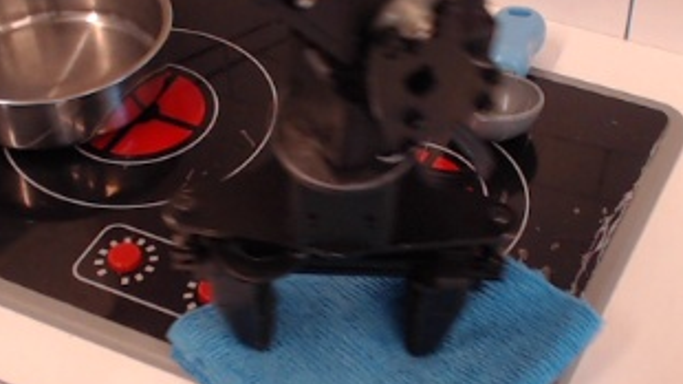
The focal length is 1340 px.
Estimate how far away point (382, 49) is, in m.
0.29
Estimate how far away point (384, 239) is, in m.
0.39
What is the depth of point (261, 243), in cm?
40.6
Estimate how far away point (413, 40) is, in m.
0.30
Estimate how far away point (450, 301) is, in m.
0.41
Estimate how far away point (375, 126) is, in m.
0.34
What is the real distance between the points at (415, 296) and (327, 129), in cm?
8.8
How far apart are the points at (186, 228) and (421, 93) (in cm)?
10.7
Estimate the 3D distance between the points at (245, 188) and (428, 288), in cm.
6.2
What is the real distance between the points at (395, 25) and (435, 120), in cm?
5.2
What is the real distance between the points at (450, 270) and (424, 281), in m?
0.009
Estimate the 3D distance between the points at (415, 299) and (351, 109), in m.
0.10
